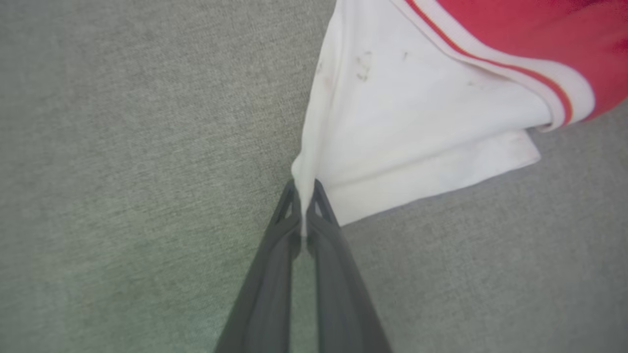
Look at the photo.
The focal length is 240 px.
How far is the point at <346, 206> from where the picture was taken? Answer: 0.11 m
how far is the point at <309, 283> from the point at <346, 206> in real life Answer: 0.04 m
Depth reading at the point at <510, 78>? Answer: 0.11 m
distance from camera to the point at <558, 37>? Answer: 0.11 m
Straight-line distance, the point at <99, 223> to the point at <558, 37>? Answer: 0.24 m
